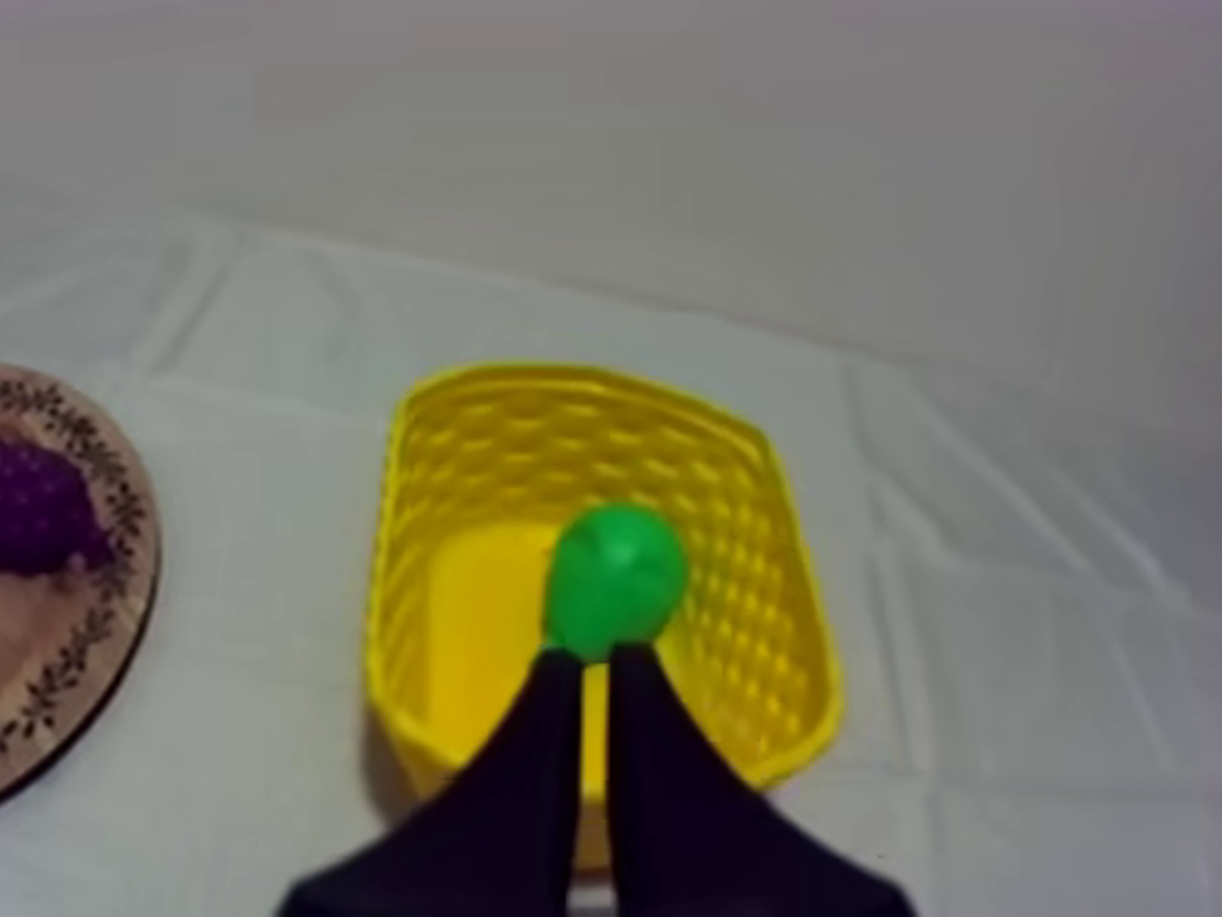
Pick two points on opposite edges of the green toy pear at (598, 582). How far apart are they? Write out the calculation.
True span ≈ 6.3 cm
Endpoints: (548, 580), (684, 586)
Apparent span = √((684 − 548)² + (586 − 580)²) = 136 px
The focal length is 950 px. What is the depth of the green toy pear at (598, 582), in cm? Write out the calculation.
Depth = focal length × true span / apparent span = 950 × 6.3 / 136 = 44.0 cm
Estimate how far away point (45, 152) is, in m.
0.60
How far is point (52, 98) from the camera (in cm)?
57.7
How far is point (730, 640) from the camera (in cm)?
43.0
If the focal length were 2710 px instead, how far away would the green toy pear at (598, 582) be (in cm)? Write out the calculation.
Depth = focal length × true span / apparent span = 2710 × 6.3 / 136 = 125.5 cm
